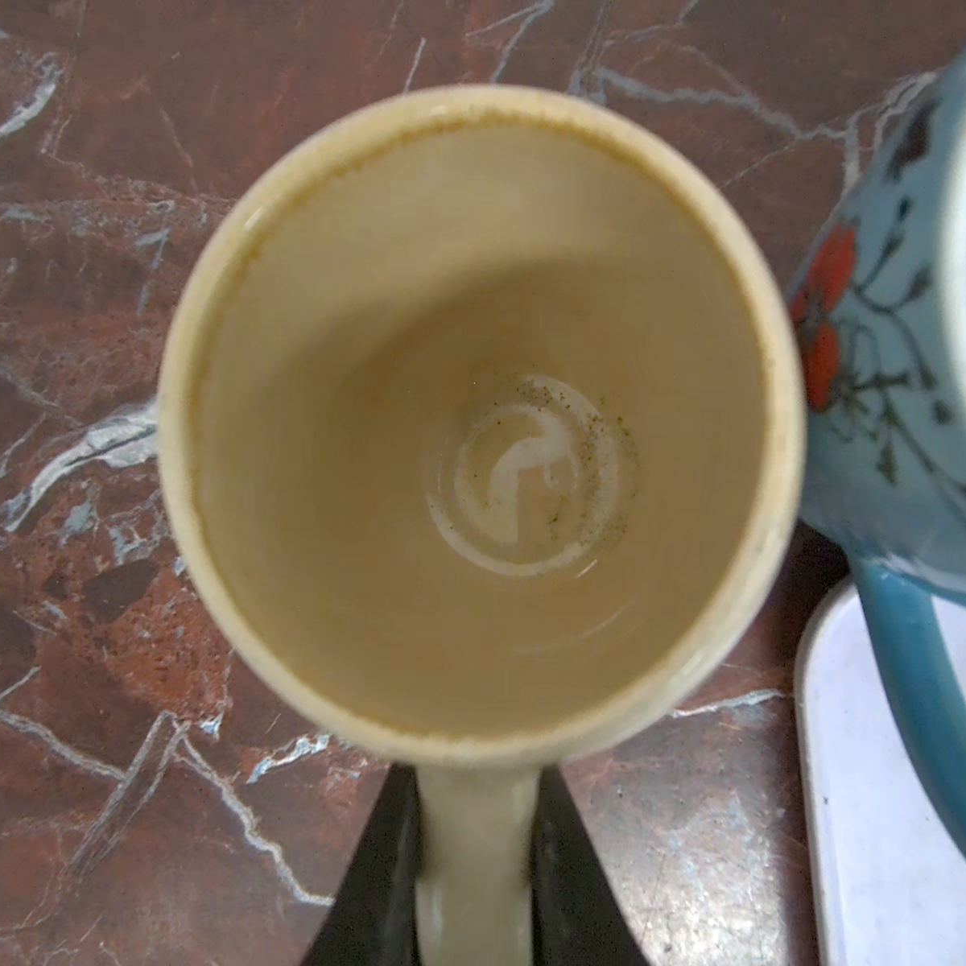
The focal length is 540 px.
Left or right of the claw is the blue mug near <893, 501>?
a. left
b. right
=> b. right
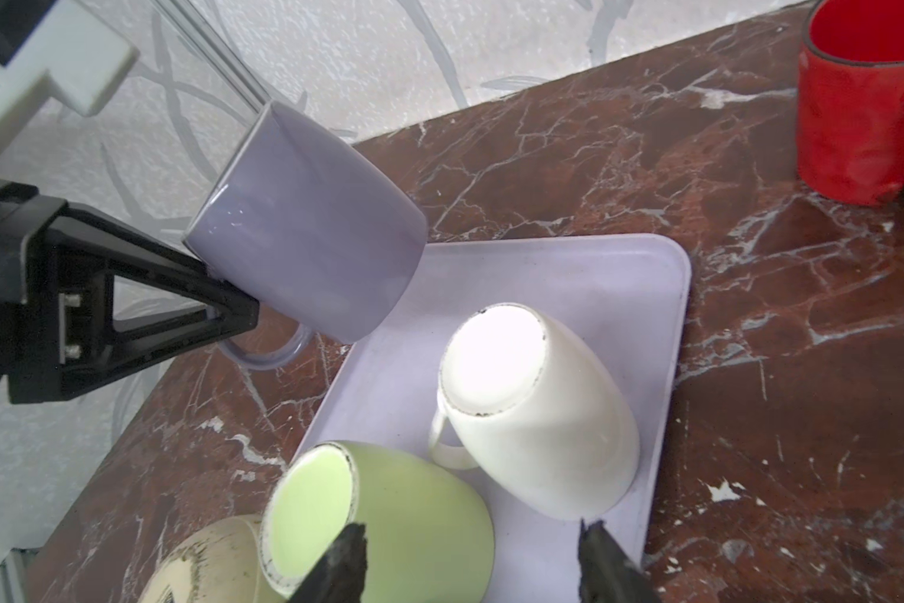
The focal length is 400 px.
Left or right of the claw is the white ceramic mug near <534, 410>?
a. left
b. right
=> b. right
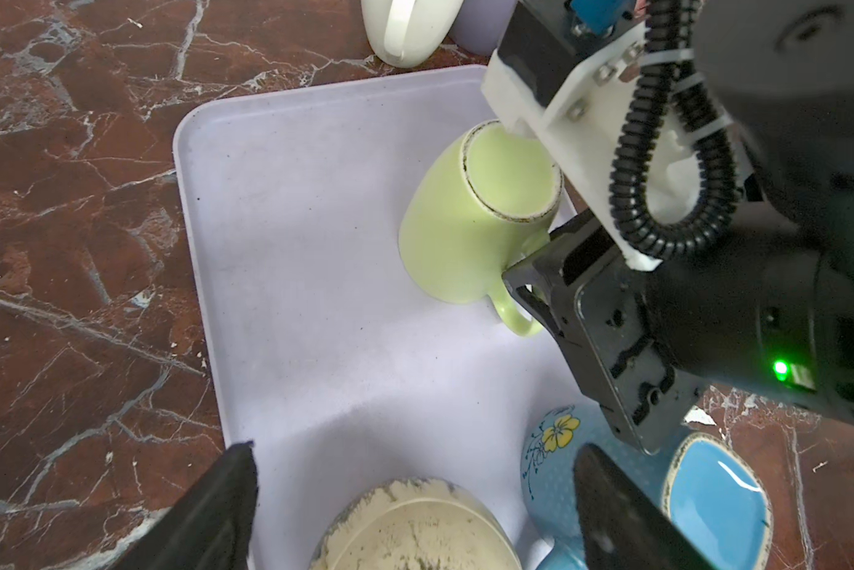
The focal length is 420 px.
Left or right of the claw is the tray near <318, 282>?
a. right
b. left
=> b. left
